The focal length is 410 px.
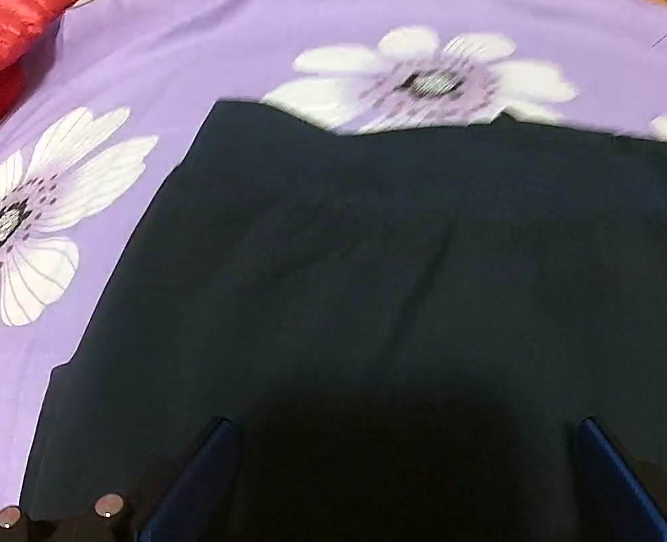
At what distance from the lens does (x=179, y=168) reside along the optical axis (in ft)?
0.578

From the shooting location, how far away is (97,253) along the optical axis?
20.2 centimetres

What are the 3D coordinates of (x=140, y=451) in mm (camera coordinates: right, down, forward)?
(-62, 53, 110)

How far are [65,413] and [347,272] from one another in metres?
0.116

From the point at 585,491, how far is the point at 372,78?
11.46 inches

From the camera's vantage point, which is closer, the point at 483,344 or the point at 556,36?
the point at 483,344

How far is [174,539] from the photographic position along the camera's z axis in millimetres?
71

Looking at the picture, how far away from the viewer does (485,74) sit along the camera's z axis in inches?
11.33

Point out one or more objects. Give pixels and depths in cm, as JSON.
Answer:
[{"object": "purple floral sheet", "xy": [244, 44], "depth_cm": 35.1}]

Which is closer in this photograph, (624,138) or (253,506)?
(253,506)

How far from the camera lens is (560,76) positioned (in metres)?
0.291

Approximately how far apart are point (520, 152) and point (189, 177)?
0.150 meters

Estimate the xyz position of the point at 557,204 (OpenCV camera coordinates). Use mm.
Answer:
(93, -30, 155)

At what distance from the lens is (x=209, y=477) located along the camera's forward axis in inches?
3.63

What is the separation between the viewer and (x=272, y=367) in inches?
4.81

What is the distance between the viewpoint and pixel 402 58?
0.310 m

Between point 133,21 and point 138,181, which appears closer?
point 138,181

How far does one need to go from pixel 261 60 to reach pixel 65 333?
267mm
